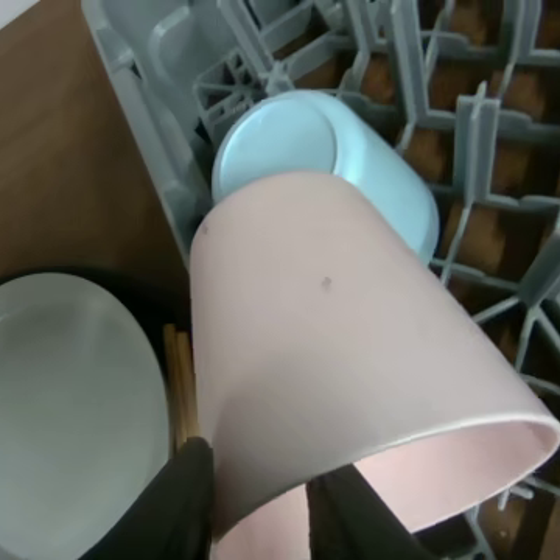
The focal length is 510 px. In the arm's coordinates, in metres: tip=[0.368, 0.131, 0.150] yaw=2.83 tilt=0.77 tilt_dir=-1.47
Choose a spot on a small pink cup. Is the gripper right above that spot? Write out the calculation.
Small pink cup: at (339, 343)
Spot straight below the gripper: (255, 463)
Error right in the picture ≈ 0.017 m
Error up in the picture ≈ 0.022 m
Picture right, in the arm's axes = (cos(yaw), sin(yaw)) = (cos(2.83), sin(2.83)) = (-0.952, 0.307)
Picture up, in the arm's axes = (-sin(yaw), cos(yaw)) = (-0.307, -0.952)
Move = error right * picture right + error up * picture up = 0.017 * (-0.952, 0.307) + 0.022 * (-0.307, -0.952) = (-0.023, -0.016) m
Goal = tip + move = (0.368, 0.131) + (-0.023, -0.016) = (0.345, 0.115) m
Length of the move = sqrt((-0.023)^2 + (-0.016)^2) = 0.028 m
Lined up (within 0.02 m)? 0.028 >= 0.02, so no
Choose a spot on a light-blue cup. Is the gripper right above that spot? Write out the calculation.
Light-blue cup: at (307, 156)
Spot straight below the gripper: (255, 463)
Error right in the picture ≈ -0.004 m
Error up in the picture ≈ 0.093 m
Picture right, in the arm's axes = (cos(yaw), sin(yaw)) = (cos(2.83), sin(2.83)) = (-0.952, 0.307)
Picture up, in the arm's axes = (-sin(yaw), cos(yaw)) = (-0.307, -0.952)
Move = error right * picture right + error up * picture up = -0.004 * (-0.952, 0.307) + 0.093 * (-0.307, -0.952) = (-0.025, -0.090) m
Goal = tip + move = (0.368, 0.131) + (-0.025, -0.090) = (0.343, 0.041) m
Length of the move = sqrt((-0.025)^2 + (-0.090)^2) = 0.093 m
Lined up (within 0.02 m)? 0.093 >= 0.02, so no
